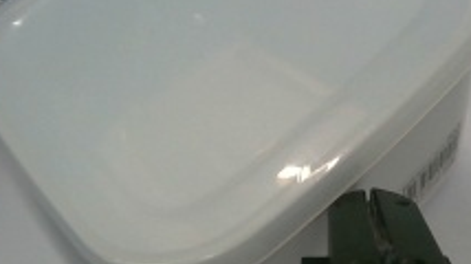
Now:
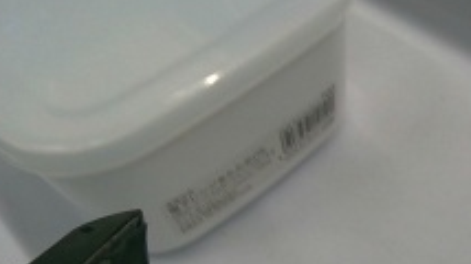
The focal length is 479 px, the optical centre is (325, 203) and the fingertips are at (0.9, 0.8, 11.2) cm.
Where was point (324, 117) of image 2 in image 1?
[446, 160]
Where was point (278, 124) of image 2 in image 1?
[404, 181]
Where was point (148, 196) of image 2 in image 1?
out of view
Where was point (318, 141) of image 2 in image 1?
[436, 187]
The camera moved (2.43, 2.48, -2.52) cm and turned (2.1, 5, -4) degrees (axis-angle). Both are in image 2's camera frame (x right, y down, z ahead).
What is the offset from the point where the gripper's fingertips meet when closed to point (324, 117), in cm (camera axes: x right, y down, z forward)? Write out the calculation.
Same point in image 1: (446, 160)
Lens distortion: small
With the camera's turn undone = (446, 160) rotated by (-2.1, -5, 4) degrees = (404, 185)
Shift in x = 404 − 324 = 80 px
Pixels from centre = 404 − 325 = 79 px
Depth = (focal length × move right − pixels from centre × move ahead) / shift = (479 × 2.43 − 79 × (-2.52)) / 80 = (1163.97 − (-199.08)) / 80 = 1363.05 / 80 = 17.0 cm
Right of the camera = (x − centre x) × depth / focal length = (324 − 325) × 17.0 / 479 = 0.0 cm
Down from the camera = (y − centre y) × depth / focal length = (117 − 203) × 17.0 / 479 = -3.1 cm
Offset = (right, down, depth) − fingertips = (0.0, -3.1, 17.0) − (0.9, 0.8, 11.2) = (-0.9, -3.9, 5.8) cm
Would the fingertips close on that exact spot? no
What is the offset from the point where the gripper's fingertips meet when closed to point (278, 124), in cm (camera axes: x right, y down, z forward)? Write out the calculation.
Same point in image 1: (404, 181)
Lens distortion: small
With the camera's turn undone = (404, 181) rotated by (-2.1, -5, 4) degrees = (362, 203)
Shift in x = 362 − 278 = 84 px
Pixels from centre = 362 − 325 = 37 px
Depth = (focal length × move right − pixels from centre × move ahead) / shift = (479 × 2.43 − 37 × (-2.52)) / 84 = (1163.97 − (-93.24)) / 84 = 1257.21 / 84 = 15.0 cm
Right of the camera = (x − centre x) × depth / focal length = (278 − 325) × 15.0 / 479 = -1.5 cm
Down from the camera = (y − centre y) × depth / focal length = (124 − 203) × 15.0 / 479 = -2.5 cm
Offset = (right, down, depth) − fingertips = (-1.5, -2.5, 15.0) − (0.9, 0.8, 11.2) = (-2.4, -3.3, 3.8) cm
Would the fingertips close on that exact spot? no
